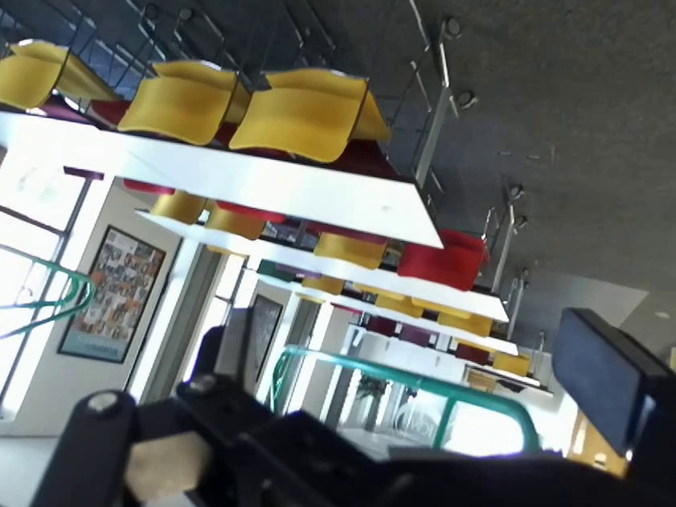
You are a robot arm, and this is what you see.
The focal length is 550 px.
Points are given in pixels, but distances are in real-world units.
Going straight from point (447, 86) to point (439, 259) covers 1.11 m.
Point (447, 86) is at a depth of 2.32 m.
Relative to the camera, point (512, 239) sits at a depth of 4.12 m.
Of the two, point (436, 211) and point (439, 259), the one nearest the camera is point (439, 259).
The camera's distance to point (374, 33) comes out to 2.32 m.
